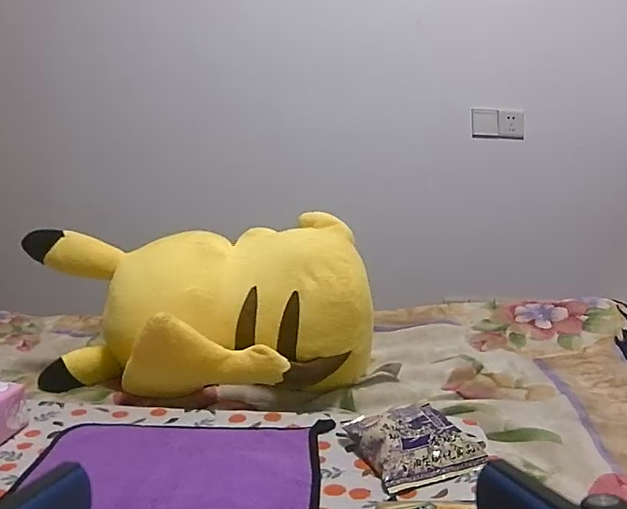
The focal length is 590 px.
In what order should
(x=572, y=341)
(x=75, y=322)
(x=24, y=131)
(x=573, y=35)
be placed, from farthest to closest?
1. (x=24, y=131)
2. (x=573, y=35)
3. (x=75, y=322)
4. (x=572, y=341)

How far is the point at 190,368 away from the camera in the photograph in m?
0.725

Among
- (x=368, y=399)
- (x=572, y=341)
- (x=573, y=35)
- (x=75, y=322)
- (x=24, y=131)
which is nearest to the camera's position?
(x=368, y=399)

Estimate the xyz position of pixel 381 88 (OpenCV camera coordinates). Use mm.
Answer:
(219, -538, 1825)

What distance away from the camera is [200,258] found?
828 mm

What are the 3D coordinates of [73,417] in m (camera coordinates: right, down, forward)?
(-0.305, 0.201, 0.676)

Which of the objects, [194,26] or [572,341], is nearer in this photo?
[572,341]

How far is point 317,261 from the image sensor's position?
796 mm

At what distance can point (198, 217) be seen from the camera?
1916mm

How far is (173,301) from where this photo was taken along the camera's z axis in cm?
78.0

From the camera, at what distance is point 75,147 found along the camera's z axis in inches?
74.77

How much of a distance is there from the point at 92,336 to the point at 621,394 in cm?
94.2

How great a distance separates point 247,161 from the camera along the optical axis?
188.1cm

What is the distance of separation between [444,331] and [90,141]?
1417 mm

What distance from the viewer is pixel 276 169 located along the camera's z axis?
73.98 inches

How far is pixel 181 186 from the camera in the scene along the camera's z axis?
1.902 meters

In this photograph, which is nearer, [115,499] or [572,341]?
[115,499]

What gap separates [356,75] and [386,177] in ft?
1.131

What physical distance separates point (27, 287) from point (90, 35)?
37.16 inches

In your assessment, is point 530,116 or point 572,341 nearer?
point 572,341

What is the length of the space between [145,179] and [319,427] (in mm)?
1448

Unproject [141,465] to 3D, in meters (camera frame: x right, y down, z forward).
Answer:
(-0.177, 0.214, 0.556)

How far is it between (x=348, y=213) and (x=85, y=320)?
96.9cm
